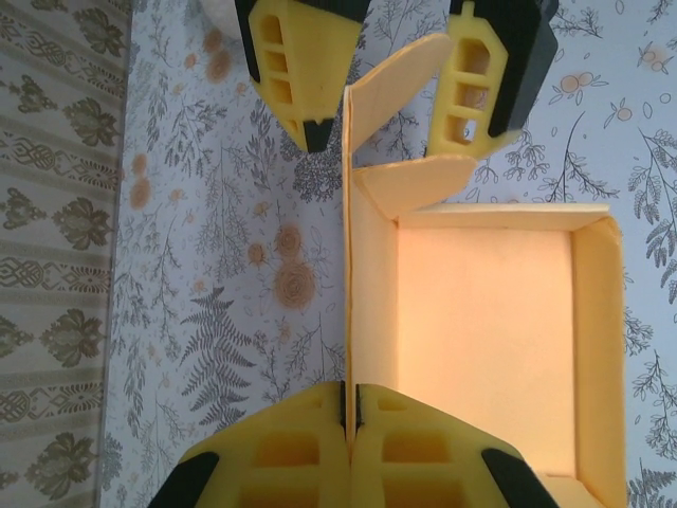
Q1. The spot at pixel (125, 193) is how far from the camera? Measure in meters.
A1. 0.524 m

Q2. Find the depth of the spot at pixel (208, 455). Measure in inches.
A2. 2.5 in

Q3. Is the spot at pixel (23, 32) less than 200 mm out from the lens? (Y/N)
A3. N

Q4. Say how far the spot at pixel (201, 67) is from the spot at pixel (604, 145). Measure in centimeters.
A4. 43.4 cm

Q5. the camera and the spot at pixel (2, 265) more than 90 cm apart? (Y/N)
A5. N

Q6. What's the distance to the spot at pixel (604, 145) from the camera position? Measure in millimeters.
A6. 271 mm

